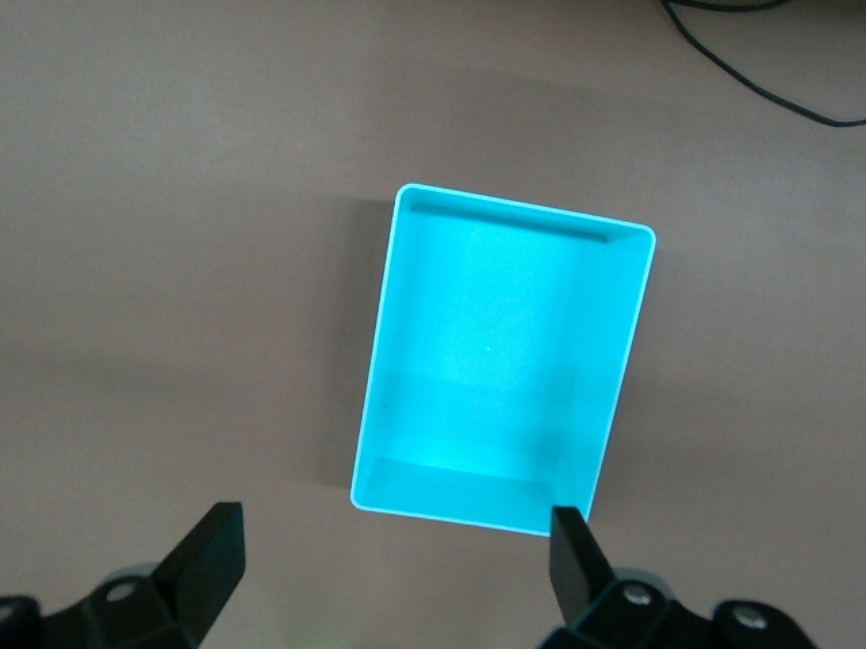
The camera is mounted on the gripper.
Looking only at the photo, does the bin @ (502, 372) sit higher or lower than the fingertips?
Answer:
higher
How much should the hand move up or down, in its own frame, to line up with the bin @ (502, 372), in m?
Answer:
0.042 m down
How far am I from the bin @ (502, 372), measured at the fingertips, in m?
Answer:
roughly 0.438 m
